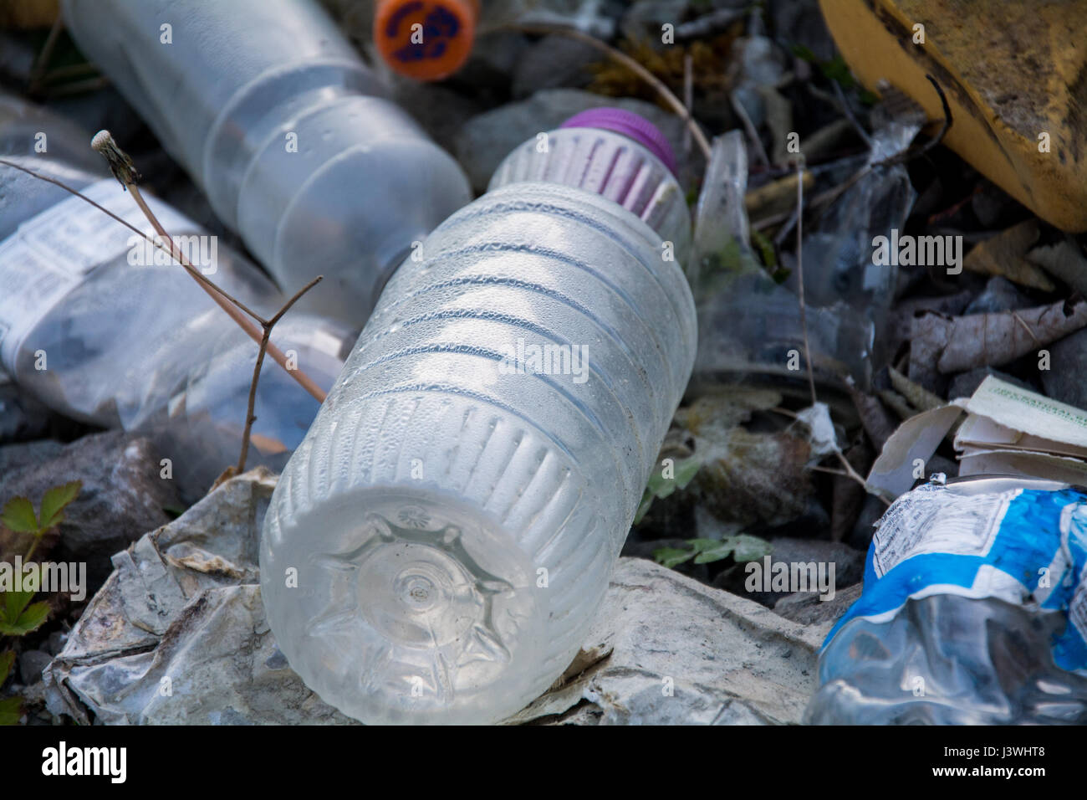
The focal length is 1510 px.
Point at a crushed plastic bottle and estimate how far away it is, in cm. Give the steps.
Position in the image: (487, 435)
Endpoints: (352, 714), (644, 122)
Apparent span = √((644 − 352)² + (714 − 122)²) = 660 px
Real span ≈ 14.9 cm
Distance = focal length × real span ÷ apparent span = 1510 × 14.9 ÷ 660 = 34.1 cm
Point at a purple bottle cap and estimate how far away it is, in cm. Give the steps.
Position in the image: (627, 130)
Endpoints: (582, 111), (674, 154)
Apparent span = √((674 − 582)² + (154 − 111)²) = 102 px
Real span ≈ 3.0 cm
Distance = focal length × real span ÷ apparent span = 1510 × 3.0 ÷ 102 = 44.4 cm
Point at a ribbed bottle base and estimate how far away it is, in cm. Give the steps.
Position in the image: (410, 611)
Endpoints: (262, 561), (543, 654)
Apparent span = √((543 − 262)² + (654 − 561)²) = 296 px
Real span ≈ 6.6 cm
Distance = focal length × real span ÷ apparent span = 1510 × 6.6 ÷ 296 = 33.7 cm
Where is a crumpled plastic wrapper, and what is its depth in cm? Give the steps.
Position in the image: (239, 669)
Endpoints: (76, 626), (815, 658)
Apparent span = √((815 − 76)² + (658 − 626)²) = 740 px
Real span ≈ 17.8 cm
Distance = focal length × real span ÷ apparent span = 1510 × 17.8 ÷ 740 = 36.3 cm
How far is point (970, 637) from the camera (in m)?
0.316
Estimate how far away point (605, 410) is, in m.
0.368
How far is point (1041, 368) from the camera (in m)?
0.407
